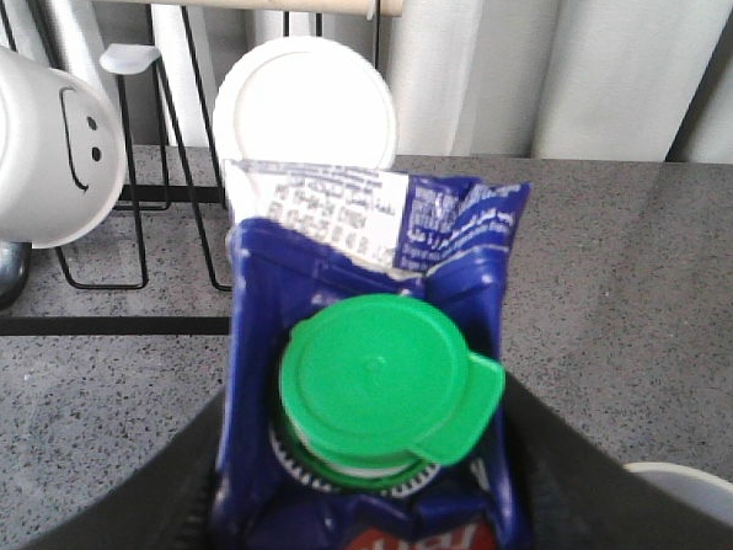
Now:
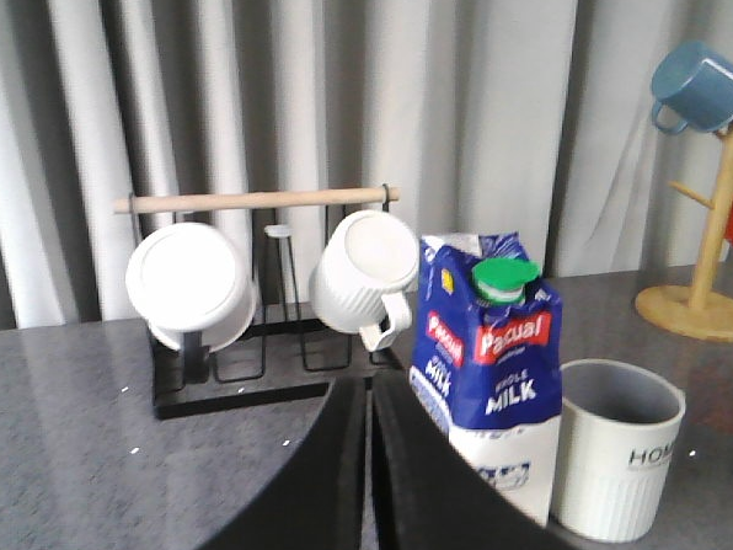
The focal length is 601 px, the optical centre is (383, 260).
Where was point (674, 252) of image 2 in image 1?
out of view
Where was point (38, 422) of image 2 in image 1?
out of view
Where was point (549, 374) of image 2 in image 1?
out of view
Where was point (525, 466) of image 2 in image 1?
out of view
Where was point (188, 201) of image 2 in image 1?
out of view
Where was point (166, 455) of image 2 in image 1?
out of view
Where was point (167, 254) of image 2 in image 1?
out of view
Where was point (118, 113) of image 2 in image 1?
out of view
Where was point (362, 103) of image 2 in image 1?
out of view
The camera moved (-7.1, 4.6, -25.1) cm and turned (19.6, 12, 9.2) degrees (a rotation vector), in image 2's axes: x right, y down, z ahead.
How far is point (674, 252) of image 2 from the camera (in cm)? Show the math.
Match in image 1: out of view, so can't triangulate
Depth by eye ≈ 83.9 cm
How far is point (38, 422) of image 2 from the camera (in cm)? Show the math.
Match in image 1: out of view, so can't triangulate
Depth by eye ≈ 50.0 cm
